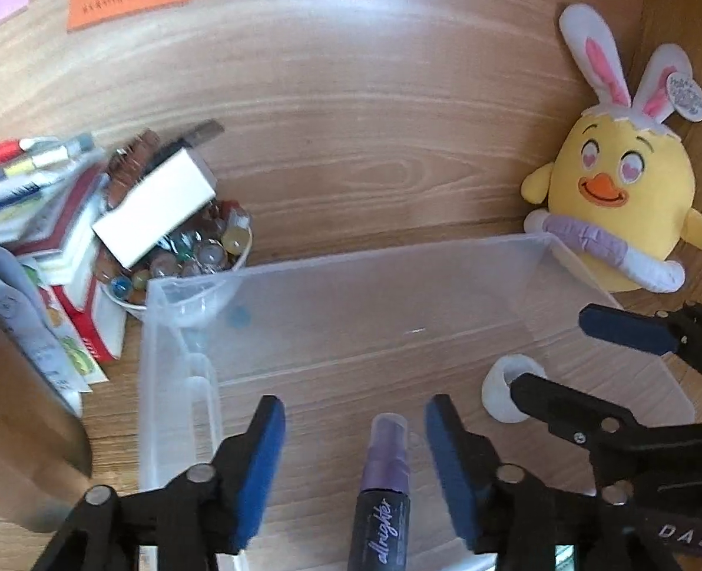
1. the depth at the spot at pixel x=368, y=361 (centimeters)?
23 centimeters
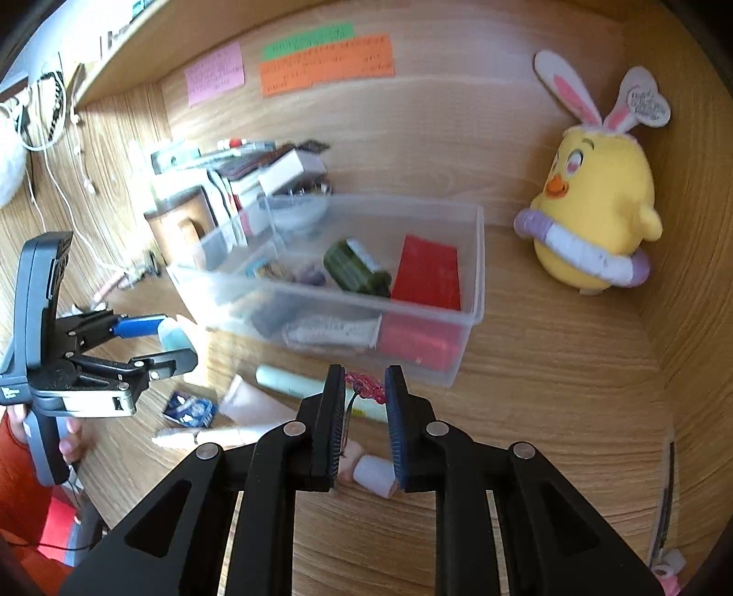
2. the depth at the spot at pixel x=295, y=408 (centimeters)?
19 centimeters
